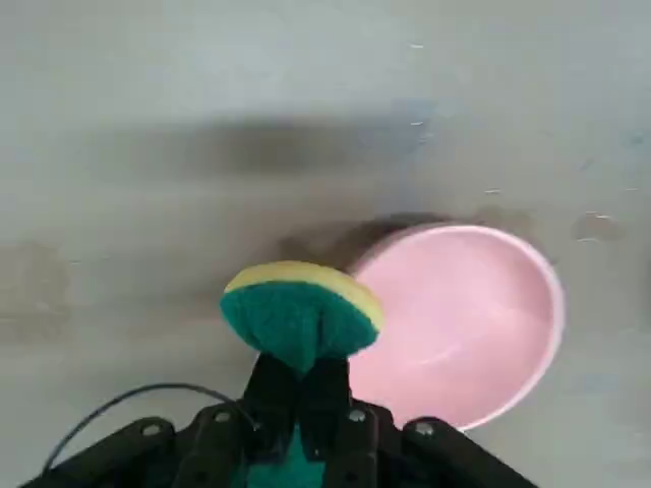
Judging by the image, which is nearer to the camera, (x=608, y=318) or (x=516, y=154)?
(x=516, y=154)

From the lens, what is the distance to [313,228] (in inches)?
9.65

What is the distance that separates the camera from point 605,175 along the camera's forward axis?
0.253m

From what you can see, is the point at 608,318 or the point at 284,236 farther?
the point at 608,318

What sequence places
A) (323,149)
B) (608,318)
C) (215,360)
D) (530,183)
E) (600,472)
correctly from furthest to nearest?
1. (600,472)
2. (608,318)
3. (215,360)
4. (530,183)
5. (323,149)

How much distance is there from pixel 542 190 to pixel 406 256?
0.327 feet

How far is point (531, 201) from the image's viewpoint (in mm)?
254

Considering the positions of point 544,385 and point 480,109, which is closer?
point 480,109

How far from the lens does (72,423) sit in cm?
27.5

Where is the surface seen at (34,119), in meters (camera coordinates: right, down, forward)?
(-0.157, -0.069, 0.208)

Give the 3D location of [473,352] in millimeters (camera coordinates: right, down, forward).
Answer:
(98, 71, 266)

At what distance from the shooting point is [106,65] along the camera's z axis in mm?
203

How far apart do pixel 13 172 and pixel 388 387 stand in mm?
259

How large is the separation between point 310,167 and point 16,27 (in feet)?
0.526

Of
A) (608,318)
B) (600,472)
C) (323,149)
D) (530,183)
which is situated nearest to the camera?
(323,149)

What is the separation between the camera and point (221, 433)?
0.305 feet

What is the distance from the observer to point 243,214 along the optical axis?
9.35 inches

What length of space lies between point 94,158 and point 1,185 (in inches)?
2.11

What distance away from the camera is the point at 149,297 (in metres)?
0.249

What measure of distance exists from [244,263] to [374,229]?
0.085 m

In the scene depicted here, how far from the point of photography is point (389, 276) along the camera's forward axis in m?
0.248

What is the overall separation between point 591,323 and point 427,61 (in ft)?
0.747

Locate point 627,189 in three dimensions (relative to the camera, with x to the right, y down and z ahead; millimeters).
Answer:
(198, -39, 258)
